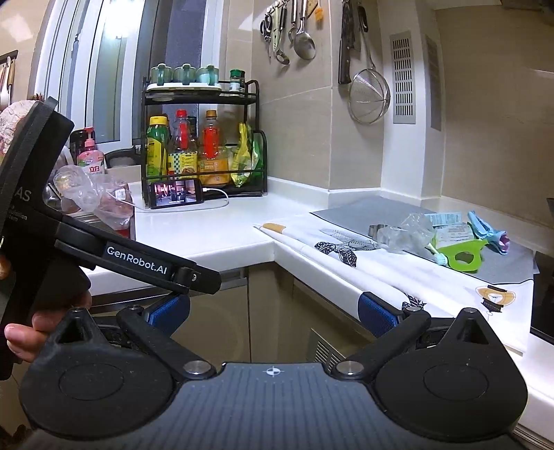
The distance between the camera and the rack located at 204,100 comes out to 0.799 metres.
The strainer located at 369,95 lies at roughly 0.576 metres from the camera.
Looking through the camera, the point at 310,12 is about 0.547 metres away.
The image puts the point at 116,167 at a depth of 0.822 metres.
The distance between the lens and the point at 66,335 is 0.063 metres.
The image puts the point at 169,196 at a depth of 0.711 metres.
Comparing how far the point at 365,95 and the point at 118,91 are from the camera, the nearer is the point at 365,95.
